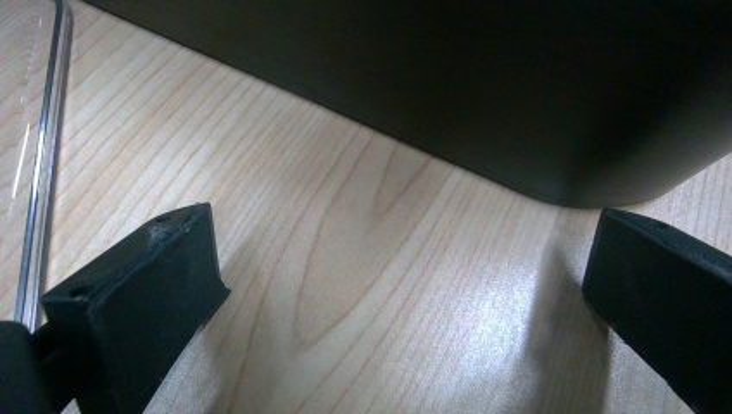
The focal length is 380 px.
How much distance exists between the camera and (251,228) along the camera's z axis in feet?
0.333

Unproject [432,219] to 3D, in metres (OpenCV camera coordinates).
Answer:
(0.018, 0.003, 0.103)

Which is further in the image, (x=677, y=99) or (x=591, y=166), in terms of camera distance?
(x=591, y=166)

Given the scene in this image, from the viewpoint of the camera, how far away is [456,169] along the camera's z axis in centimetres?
10.9

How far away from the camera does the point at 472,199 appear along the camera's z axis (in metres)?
0.105

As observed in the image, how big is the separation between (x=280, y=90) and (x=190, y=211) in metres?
0.059

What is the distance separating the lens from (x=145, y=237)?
67 mm

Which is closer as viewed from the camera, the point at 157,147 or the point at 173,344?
the point at 173,344

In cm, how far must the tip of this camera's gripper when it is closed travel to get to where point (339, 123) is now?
3.8

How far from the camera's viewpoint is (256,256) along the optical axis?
0.098 meters

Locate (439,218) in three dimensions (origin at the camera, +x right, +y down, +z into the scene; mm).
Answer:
(20, 3, 103)

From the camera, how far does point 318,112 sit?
4.63 inches

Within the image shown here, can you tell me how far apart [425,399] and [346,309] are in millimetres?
27

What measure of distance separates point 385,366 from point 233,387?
0.115 ft

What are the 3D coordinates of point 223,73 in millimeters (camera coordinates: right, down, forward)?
(-48, -45, 124)

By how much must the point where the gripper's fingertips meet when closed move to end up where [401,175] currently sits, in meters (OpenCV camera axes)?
(0.001, -0.017, -0.005)

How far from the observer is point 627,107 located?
69 mm

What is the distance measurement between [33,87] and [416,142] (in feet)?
0.413

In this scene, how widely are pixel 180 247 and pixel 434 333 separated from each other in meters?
0.060

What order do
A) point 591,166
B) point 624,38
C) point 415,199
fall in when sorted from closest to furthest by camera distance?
point 624,38 → point 591,166 → point 415,199

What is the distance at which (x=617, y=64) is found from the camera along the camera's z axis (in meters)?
0.063

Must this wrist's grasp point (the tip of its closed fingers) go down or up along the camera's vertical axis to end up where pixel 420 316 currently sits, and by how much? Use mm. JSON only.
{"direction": "down", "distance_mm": 19}

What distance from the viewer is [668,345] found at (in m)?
0.066

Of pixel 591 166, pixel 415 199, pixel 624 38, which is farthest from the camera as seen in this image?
pixel 415 199

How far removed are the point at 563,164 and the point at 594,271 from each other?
0.083 feet

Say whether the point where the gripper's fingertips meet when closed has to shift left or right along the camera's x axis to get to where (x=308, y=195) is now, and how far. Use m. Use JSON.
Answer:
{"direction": "left", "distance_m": 0.026}

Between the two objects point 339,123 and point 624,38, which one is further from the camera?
point 339,123
